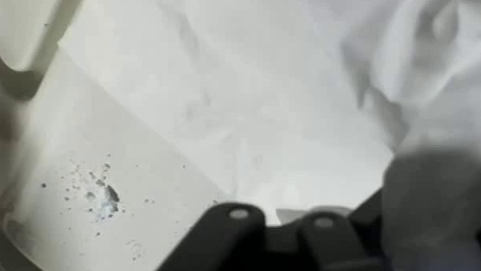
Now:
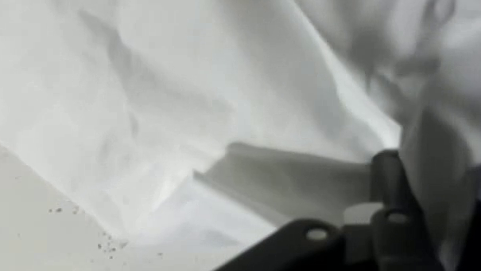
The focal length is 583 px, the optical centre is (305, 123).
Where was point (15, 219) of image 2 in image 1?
[166, 110]
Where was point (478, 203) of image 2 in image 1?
moved
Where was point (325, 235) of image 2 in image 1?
on the gripper
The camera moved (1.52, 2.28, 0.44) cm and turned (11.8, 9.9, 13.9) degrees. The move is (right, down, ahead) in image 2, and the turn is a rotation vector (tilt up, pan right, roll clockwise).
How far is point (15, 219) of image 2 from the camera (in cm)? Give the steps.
In image 1: (166, 110)
Lens distortion: small
Corrected for the turn = (166, 110) rotated by (-11.8, -9.9, -13.9) degrees = (66, 283)
Shift in y = 283 - 219 = 64 px
Pixels from centre = 283 - 123 = 160 px
Depth = (focal length * move down - pixels from centre * move ahead) / shift = (583 * 2.28 - 160 * 0.44) / 64 = (1329.24 - 70.4) / 64 = 1258.84 / 64 = 19.7 cm
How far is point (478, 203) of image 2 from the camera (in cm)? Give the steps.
In image 1: it moved, so can't triangulate
Estimated depth ~ 14.0 cm
